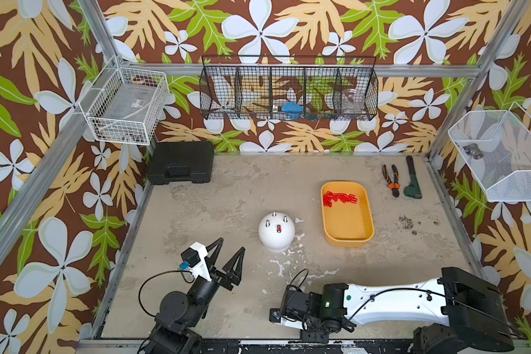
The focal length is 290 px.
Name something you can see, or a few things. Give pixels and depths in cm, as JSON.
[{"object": "white wire basket", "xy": [128, 105], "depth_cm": 87.0}, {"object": "green pipe wrench", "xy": [413, 190], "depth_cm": 109.9}, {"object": "orange handled pliers", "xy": [395, 186], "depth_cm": 110.9}, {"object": "white mesh basket", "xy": [512, 163], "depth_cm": 82.7}, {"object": "black wire basket", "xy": [260, 88], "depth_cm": 99.6}, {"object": "black plastic tool case", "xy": [192, 161], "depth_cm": 120.4}]
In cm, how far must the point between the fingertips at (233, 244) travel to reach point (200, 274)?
11.1
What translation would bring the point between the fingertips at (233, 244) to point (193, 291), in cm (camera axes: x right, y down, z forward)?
-7.8, 9.2, -7.4
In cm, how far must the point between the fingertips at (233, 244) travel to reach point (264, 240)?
18.7
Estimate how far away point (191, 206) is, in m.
1.066
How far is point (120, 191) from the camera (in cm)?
98.7
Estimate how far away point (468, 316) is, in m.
0.420
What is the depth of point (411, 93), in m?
1.037
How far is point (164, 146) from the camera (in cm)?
118.5
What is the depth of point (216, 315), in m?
0.827
